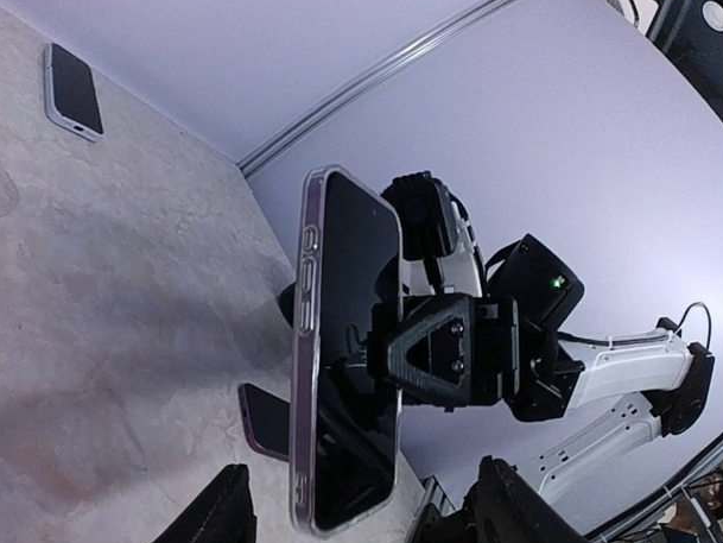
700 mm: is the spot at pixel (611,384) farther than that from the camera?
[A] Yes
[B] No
B
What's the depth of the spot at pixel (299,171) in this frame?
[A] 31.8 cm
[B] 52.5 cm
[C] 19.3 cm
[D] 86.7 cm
D
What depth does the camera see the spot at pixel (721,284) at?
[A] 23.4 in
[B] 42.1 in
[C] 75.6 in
A
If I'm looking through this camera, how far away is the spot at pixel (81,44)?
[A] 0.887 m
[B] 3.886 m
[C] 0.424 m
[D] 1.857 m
C
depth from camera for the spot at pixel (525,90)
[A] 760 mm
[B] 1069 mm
A
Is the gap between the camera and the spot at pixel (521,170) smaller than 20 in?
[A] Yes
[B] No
B
